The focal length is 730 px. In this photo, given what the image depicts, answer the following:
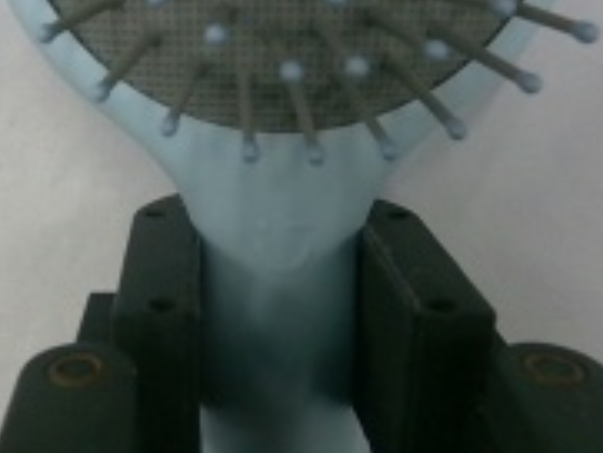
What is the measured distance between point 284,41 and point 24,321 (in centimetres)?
6.8

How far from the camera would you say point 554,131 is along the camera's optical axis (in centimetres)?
11.4

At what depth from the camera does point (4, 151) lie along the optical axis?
109 mm

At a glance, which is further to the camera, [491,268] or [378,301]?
[491,268]

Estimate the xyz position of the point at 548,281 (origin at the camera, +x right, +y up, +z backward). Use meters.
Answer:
(0.038, -0.009, -0.120)

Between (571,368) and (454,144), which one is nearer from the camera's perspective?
(571,368)

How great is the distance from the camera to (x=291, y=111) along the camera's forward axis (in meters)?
0.08

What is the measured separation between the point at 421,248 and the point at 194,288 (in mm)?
27

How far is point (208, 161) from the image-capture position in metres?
0.09

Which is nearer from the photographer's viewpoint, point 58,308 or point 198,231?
point 198,231

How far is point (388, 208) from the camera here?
10.9 cm

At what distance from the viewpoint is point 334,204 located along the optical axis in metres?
0.09

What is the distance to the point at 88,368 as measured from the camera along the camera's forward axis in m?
0.07

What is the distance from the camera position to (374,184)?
89 millimetres

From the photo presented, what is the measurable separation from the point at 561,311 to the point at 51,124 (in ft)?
0.28

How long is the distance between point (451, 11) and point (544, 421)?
4.5cm

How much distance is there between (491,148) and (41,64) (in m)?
0.07

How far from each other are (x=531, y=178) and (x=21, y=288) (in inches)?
3.26

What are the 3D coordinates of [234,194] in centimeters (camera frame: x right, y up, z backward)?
(-0.8, 0.4, -8.6)

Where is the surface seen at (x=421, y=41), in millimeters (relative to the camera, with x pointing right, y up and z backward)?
(13, 20, -81)

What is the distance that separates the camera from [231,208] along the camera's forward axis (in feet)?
0.28
